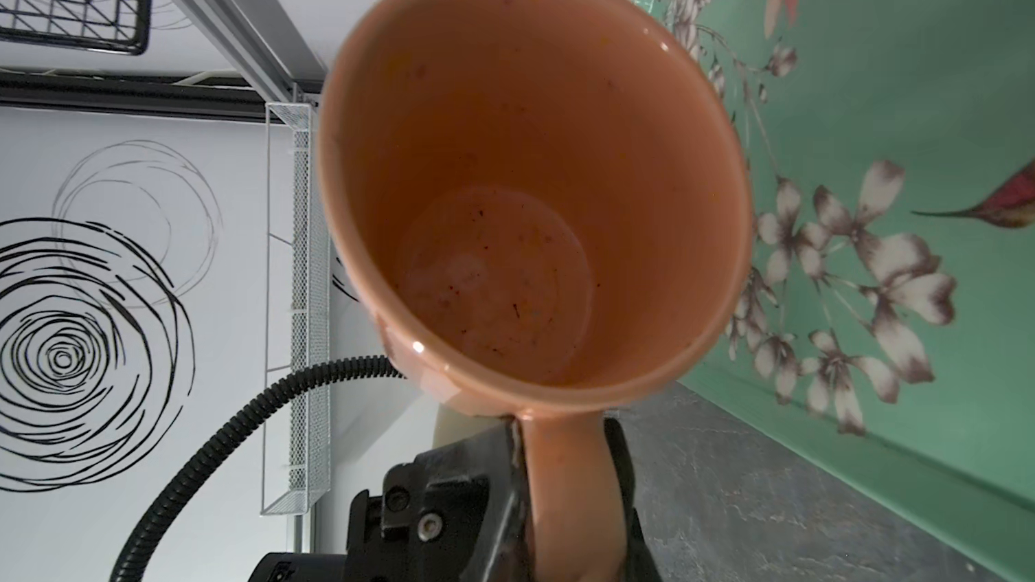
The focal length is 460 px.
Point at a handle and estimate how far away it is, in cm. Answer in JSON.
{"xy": [575, 525], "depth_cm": 7.9}
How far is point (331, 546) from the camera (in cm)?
61.5
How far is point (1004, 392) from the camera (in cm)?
13.0
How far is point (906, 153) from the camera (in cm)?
15.9
